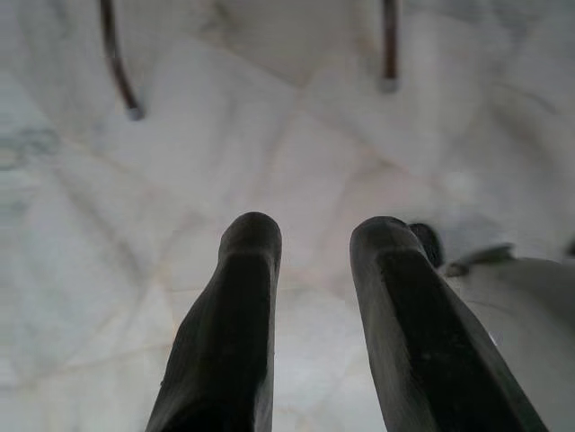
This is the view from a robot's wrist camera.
Less than 20 centimetres from the camera: is that where the spot at pixel (407, 197) is? no
Which lies at a shorter distance from the camera: the spot at pixel (128, 293) or the spot at pixel (503, 215)? spot at pixel (503, 215)
Is the spot at pixel (314, 216) more distant from the camera than 30 centimetres? yes
Check whether the distance from the camera to the spot at pixel (282, 202) is below 130 centimetres. yes
Estimate how far from the lens the spot at pixel (243, 121) is. (Unit: centimeters) Number only. 62.5
